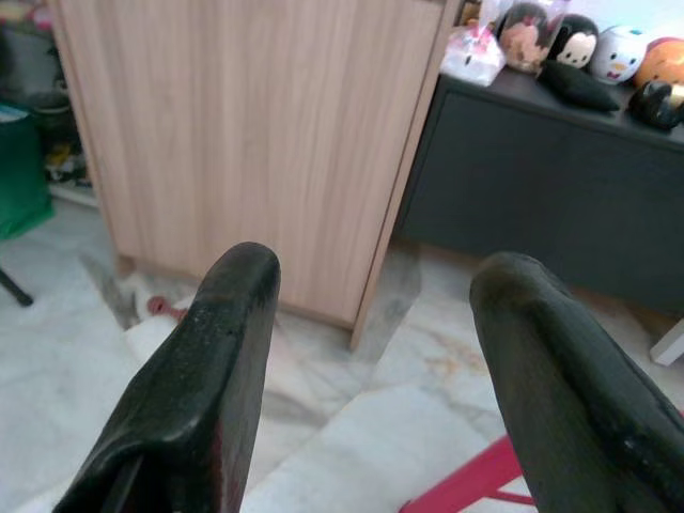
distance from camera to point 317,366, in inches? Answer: about 35.9 in
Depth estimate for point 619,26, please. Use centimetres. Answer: about 92.4 cm
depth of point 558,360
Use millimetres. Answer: about 66 mm
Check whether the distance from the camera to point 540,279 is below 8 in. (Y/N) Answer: Y
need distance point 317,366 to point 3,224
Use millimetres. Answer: about 799 mm
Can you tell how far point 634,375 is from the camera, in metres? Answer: about 0.061 m
